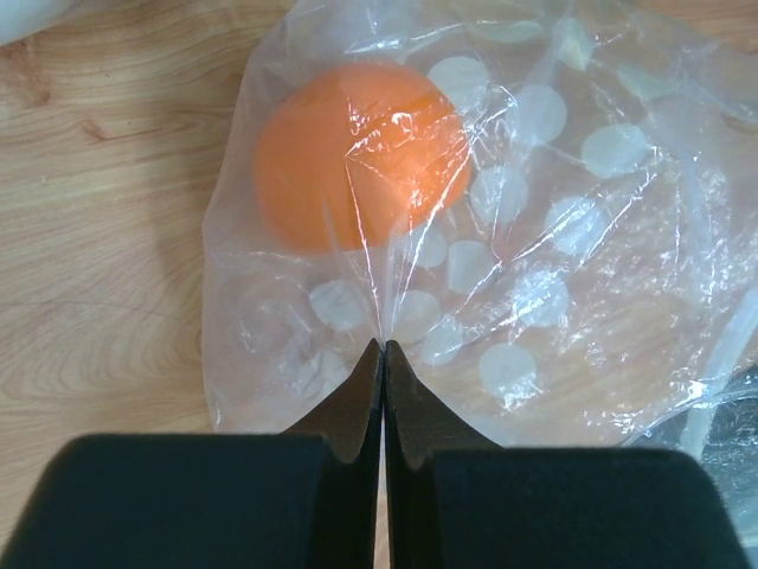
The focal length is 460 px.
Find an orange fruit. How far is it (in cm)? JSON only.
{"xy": [361, 153], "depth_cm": 13.1}
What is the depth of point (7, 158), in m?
0.165
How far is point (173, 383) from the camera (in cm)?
20.0
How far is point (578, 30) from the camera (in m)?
0.256
